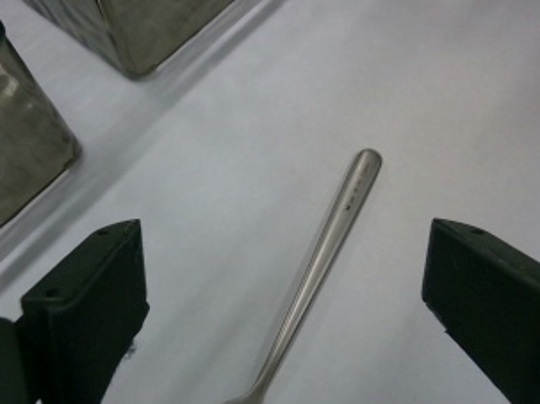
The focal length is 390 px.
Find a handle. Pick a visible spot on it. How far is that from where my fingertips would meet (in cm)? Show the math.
Where the fingertips would meet: pixel (287, 239), depth ≈ 11.4 cm
Handle: pixel (366, 164), depth ≈ 19.6 cm
Ahead = object depth - fingertip depth = 19.6 - 11.4 = 8.2 cm
Right of the fingertips ≈ 4.7 cm
Down from the fingertips ≈ -3.3 cm
Straight-line distance = √(ahead² + right² + down²) = √(8.2² + 4.7² + (-3.3)²) = 10.0 cm
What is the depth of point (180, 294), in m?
0.172
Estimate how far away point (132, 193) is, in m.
0.188
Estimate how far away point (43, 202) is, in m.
0.185
